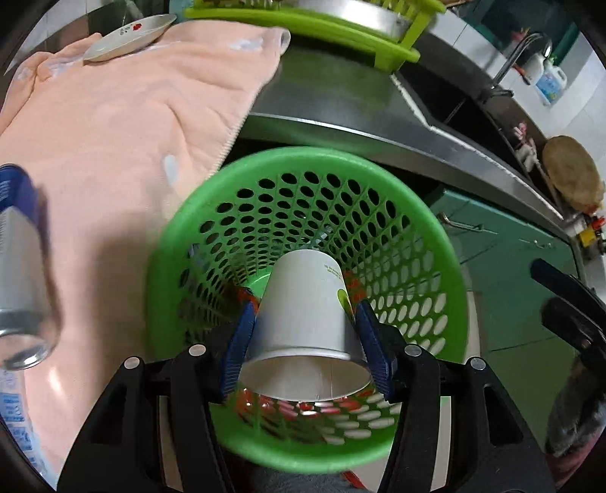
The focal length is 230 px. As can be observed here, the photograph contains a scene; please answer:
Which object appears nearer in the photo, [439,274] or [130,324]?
[130,324]

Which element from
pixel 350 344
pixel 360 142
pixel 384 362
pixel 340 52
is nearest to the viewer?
pixel 384 362

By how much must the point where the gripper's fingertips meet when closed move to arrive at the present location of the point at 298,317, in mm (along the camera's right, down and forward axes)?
(-3, 0, -22)

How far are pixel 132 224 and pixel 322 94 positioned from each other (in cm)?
22.2

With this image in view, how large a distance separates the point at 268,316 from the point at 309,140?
16.6cm

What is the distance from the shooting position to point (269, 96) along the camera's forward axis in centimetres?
19.4

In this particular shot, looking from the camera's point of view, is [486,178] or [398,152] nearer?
[398,152]

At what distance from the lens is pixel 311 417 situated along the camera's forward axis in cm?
17.1

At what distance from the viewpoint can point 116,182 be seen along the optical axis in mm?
112

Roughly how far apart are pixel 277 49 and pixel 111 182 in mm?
231

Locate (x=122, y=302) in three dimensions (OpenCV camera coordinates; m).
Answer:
(-0.104, 0.033, 0.100)

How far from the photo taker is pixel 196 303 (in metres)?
0.182

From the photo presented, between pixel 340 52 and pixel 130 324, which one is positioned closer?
pixel 130 324

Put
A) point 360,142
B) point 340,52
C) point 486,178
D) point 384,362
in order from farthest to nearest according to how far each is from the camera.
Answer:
point 340,52
point 486,178
point 360,142
point 384,362

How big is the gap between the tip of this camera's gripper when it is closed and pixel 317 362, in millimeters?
41

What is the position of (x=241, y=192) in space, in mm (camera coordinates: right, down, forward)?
(-58, -48, 204)

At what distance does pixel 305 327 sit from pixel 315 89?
0.243 m

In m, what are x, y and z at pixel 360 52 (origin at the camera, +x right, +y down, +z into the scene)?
(0.101, -0.352, 0.311)

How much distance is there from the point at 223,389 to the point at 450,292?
0.727 feet

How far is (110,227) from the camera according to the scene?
103 mm

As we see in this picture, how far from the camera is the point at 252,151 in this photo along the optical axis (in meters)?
0.217

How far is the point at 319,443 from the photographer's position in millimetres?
130

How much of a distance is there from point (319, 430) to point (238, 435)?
79 mm

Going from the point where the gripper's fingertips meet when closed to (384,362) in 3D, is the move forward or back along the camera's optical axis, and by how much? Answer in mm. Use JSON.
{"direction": "back", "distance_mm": 57}

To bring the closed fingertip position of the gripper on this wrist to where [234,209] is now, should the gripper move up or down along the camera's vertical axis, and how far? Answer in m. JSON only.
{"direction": "up", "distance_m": 0.067}

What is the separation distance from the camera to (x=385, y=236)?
0.273 m

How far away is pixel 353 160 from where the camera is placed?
8.62 inches
